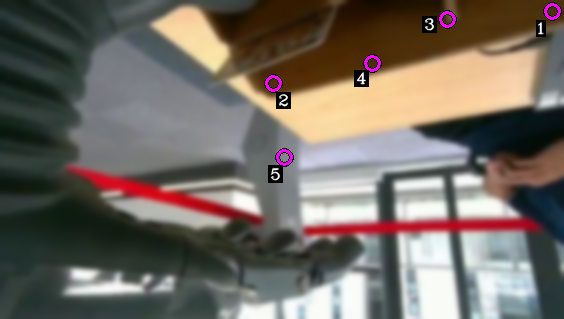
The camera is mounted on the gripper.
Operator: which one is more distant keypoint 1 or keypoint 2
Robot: Keypoint 2
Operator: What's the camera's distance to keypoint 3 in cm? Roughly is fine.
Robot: About 13 centimetres
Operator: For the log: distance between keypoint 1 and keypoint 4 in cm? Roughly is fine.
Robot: About 6 centimetres
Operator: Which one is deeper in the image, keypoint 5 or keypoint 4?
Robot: Keypoint 5
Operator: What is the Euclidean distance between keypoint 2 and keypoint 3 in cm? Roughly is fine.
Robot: About 9 centimetres
